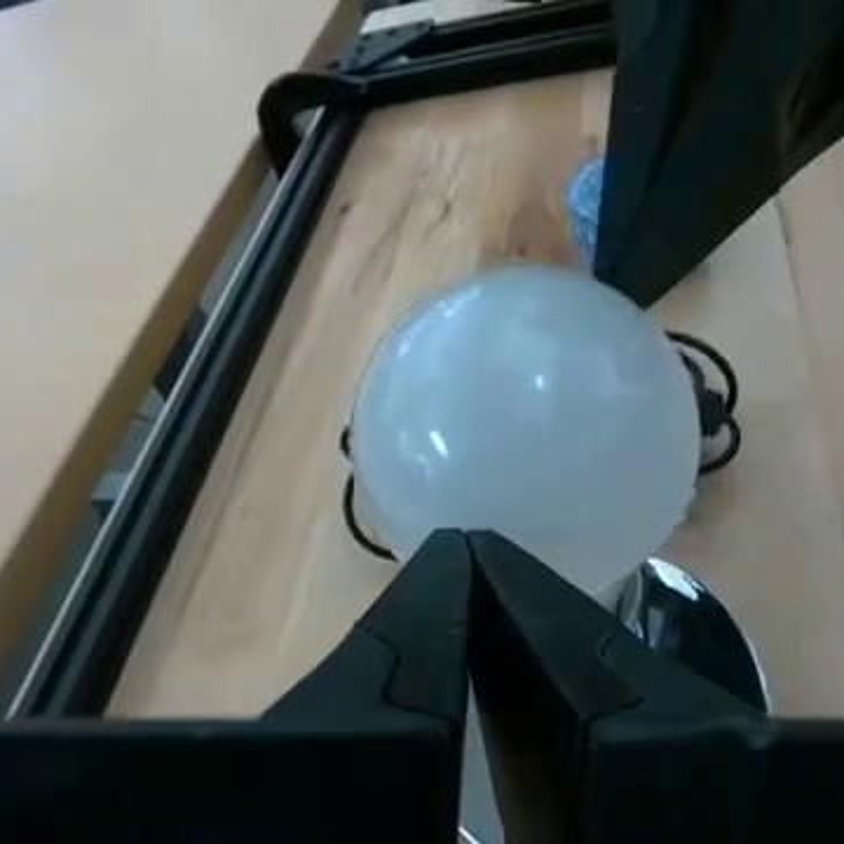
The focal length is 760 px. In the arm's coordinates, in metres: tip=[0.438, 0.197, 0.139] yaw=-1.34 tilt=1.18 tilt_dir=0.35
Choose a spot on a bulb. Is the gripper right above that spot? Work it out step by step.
Bulb: at (528, 423)
Where the gripper would land: below the picture
Offset right in the picture ≈ 0.013 m
Offset up in the picture ≈ 0.023 m
Picture right, in the arm's axes = (cos(yaw), sin(yaw)) = (cos(-1.34), sin(-1.34)) = (0.229, -0.973)
Picture up, in the arm's axes = (-sin(yaw), cos(yaw)) = (0.973, 0.229)
Move = offset right × picture right + offset up × picture up = 0.013 × (0.229, -0.973) + 0.023 × (0.973, 0.229) = (0.025, -0.007) m
New position = tip + move = (0.438, 0.197) + (0.025, -0.007) = (0.463, 0.190) m
Distance to move = √(0.025² + (-0.007)²) = 0.026 m
Lined up (within 0.02 m)? 0.026 ≥ 0.02, so no
